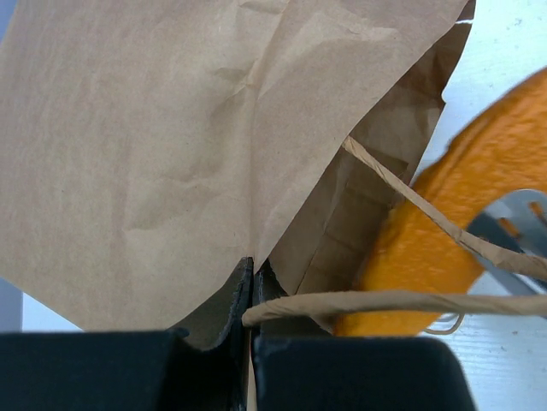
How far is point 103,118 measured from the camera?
248 millimetres

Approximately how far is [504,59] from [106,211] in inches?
13.36

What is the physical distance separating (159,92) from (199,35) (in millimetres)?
48

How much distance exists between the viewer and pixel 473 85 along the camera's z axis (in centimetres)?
28.1

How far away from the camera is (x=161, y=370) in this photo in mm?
31

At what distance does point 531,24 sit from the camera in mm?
275

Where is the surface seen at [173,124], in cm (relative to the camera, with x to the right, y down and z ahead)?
(-7.3, -5.7, 22.8)

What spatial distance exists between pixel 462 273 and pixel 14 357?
0.176m

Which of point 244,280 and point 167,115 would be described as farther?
point 167,115

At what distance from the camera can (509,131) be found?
14.1 cm

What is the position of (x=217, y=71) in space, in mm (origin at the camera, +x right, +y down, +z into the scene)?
(-41, -90, 219)

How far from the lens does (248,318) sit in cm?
8.4

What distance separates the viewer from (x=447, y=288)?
16.4 cm

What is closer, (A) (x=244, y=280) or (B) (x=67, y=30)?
(A) (x=244, y=280)

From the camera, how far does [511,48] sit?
27.7 centimetres

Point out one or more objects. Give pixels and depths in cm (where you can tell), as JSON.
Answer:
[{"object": "twisted handle", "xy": [385, 300]}, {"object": "paper bag", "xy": [154, 154], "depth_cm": 22.9}]

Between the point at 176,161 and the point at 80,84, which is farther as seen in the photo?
the point at 80,84

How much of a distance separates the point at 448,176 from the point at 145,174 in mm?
187
